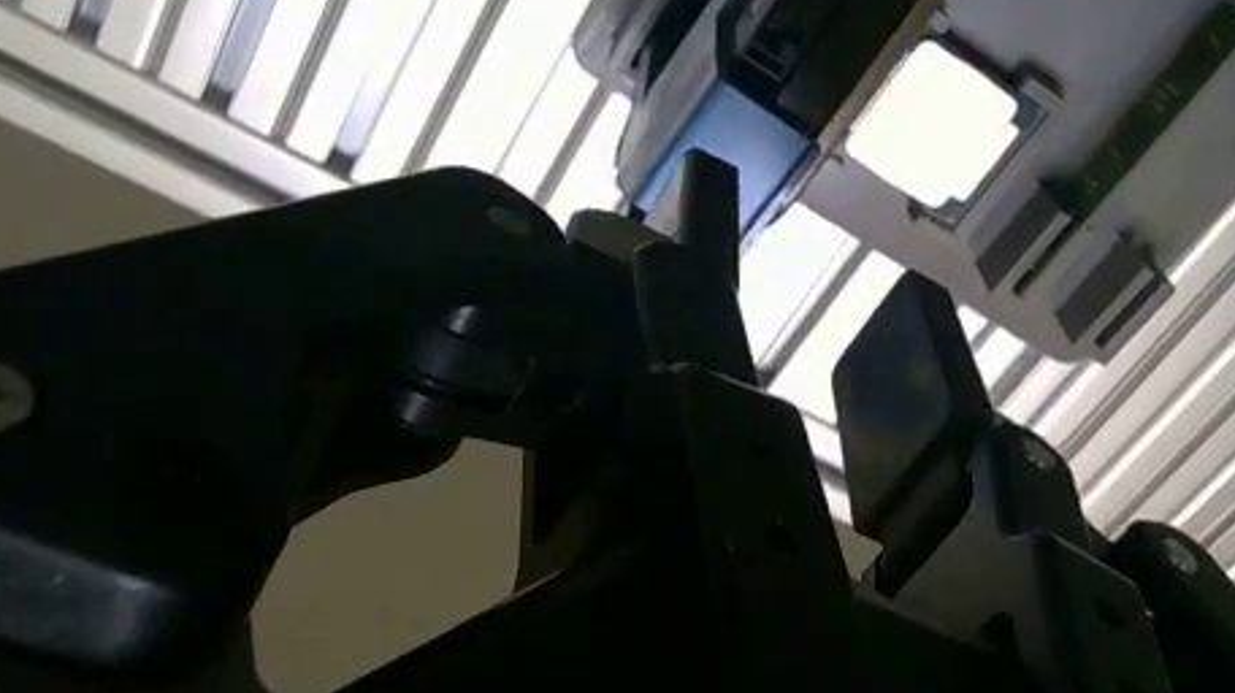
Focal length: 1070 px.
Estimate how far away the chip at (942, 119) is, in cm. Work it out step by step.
Real span ≈ 4.2 cm
Edges: (895, 188), (977, 70)
Span in pixels = √((977 − 895)² + (188 − 70)²) = 144 px
Distance from the camera = focal length × real span / span in pixels = 1070 × 4.2 / 144 = 31.2 cm
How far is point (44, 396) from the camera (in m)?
0.068
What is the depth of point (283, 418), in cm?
7.5
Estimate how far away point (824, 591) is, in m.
0.078
